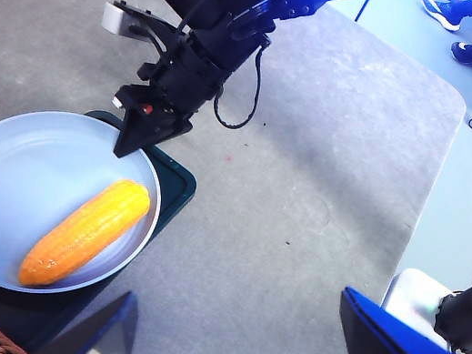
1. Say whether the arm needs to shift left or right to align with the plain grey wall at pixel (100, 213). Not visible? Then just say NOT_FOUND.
NOT_FOUND
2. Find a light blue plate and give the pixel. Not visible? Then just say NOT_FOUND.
(6, 164)
